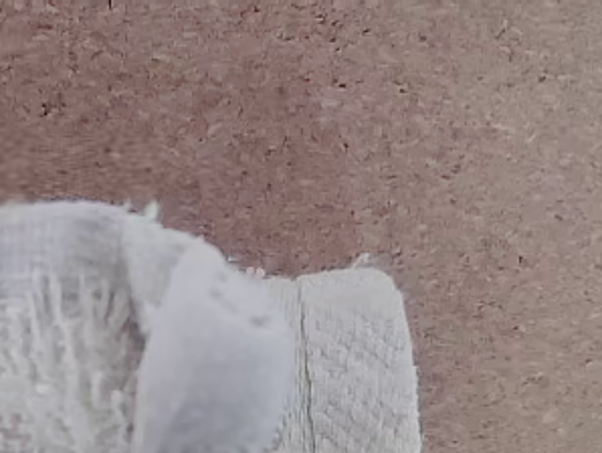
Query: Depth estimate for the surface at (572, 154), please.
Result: Close to 186mm.
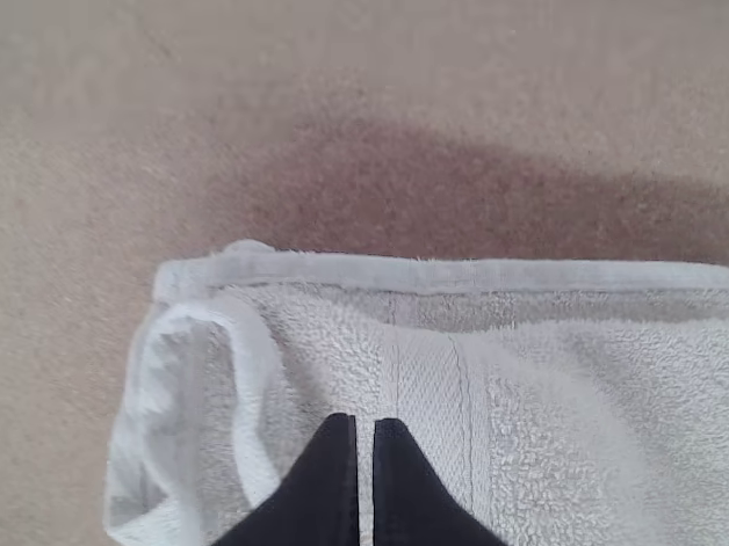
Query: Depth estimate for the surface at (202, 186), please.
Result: Close to 227mm.
